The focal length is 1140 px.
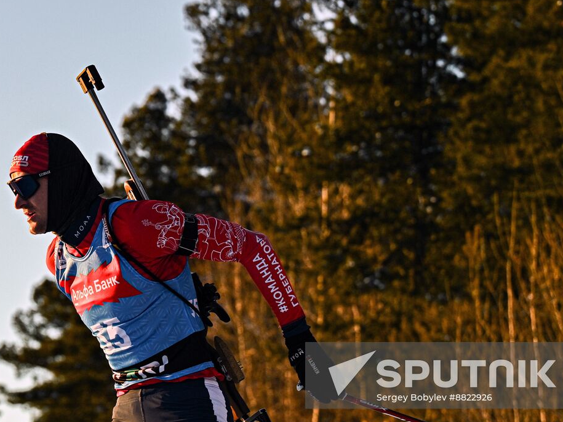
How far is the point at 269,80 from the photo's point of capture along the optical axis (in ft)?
116

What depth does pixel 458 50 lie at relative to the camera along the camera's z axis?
23.8 meters

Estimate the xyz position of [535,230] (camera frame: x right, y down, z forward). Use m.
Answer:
(3.21, 0.24, 14.44)

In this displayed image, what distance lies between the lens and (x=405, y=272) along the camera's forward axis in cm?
2404

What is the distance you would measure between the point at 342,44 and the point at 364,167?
2.69 metres

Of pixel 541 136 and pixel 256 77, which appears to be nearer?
pixel 541 136

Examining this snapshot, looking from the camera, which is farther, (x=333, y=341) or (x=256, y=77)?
(x=256, y=77)

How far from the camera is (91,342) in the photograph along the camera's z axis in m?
35.2

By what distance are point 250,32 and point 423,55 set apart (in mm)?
12589

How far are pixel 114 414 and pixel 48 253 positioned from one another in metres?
0.87

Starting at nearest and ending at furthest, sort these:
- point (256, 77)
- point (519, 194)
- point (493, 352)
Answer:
1. point (493, 352)
2. point (519, 194)
3. point (256, 77)

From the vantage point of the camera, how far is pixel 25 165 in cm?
532

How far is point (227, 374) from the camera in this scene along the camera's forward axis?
5.39 m

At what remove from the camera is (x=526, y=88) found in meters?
22.3

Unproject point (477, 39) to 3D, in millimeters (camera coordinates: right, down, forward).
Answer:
(4017, -3517, 23349)

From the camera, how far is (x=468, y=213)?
75.9ft

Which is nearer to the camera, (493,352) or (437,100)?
(493,352)

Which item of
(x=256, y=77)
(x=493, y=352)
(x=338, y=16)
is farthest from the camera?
(x=256, y=77)

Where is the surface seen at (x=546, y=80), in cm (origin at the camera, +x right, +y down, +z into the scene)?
(501, -247, 2151)

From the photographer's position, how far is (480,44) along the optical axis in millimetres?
23274

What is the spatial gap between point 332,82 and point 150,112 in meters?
13.6

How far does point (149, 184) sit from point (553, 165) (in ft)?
55.2

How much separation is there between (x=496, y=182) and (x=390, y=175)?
322 centimetres
